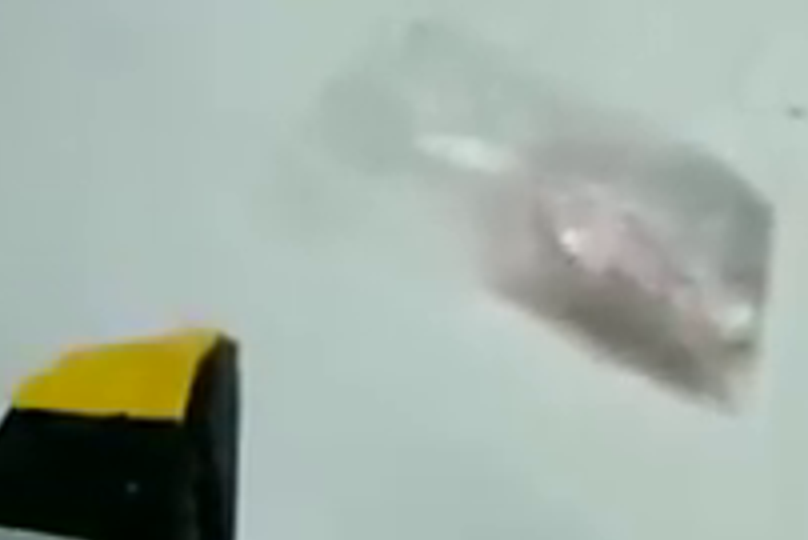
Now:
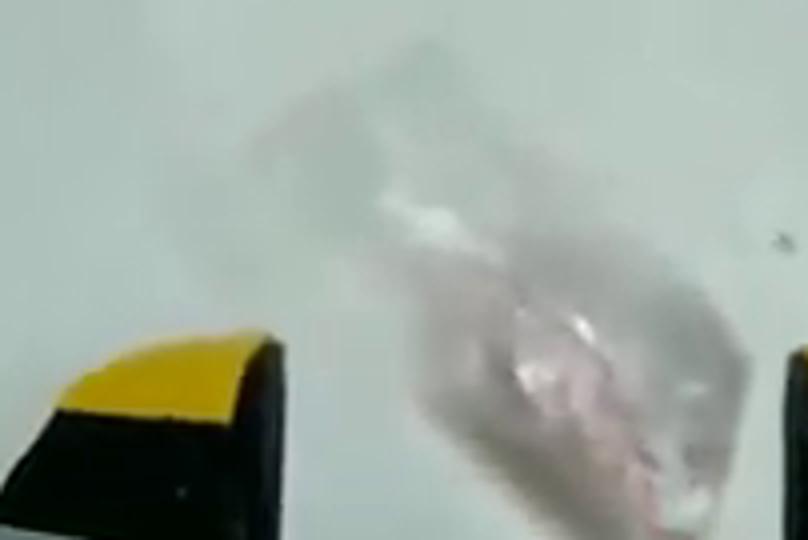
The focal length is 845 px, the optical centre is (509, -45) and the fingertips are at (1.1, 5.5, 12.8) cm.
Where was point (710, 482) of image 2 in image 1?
[750, 298]
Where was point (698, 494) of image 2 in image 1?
[740, 306]
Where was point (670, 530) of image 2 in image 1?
[724, 340]
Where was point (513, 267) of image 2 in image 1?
[543, 166]
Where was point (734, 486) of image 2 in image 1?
[772, 304]
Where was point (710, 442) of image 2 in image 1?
[743, 267]
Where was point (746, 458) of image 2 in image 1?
[780, 280]
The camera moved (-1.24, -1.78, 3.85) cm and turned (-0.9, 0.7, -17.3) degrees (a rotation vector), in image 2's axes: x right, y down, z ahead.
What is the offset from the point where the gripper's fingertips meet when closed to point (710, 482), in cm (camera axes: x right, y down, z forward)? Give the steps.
Match in image 1: (750, 298)
Lens distortion: too large to triangulate
Depth ≈ 15.5 cm
Right of the camera ≈ 4.4 cm
Down from the camera ≈ 11.5 cm
From the fingertips = (right, down, depth) − fingertips = (4.4, 11.5, 15.5) − (1.1, 5.5, 12.8) = (3.3, 6.0, 2.7) cm
Between the fingers? no
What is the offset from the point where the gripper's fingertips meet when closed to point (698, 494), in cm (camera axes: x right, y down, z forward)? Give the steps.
Match in image 1: (740, 306)
Lens distortion: too large to triangulate
Depth ≈ 15.0 cm
Right of the camera ≈ 4.0 cm
Down from the camera ≈ 11.5 cm
From the fingertips = (right, down, depth) − fingertips = (4.0, 11.5, 15.0) − (1.1, 5.5, 12.8) = (2.9, 6.0, 2.2) cm
Between the fingers? no
